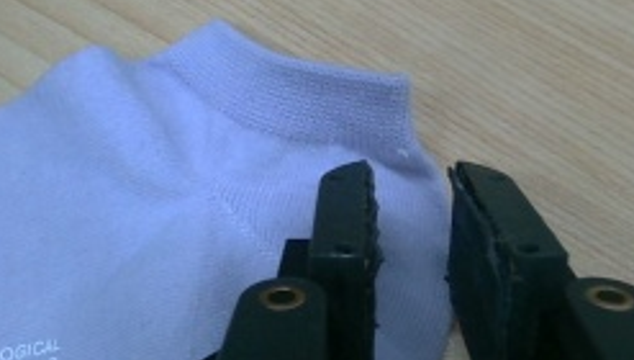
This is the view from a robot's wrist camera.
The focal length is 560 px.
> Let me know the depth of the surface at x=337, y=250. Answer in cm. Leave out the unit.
7.3
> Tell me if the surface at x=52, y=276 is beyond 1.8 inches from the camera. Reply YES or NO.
YES
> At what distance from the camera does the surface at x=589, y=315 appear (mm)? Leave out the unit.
63
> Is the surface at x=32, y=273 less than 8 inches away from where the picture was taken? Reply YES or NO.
YES
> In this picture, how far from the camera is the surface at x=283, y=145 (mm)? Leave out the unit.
108
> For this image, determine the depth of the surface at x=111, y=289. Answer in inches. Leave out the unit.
3.8
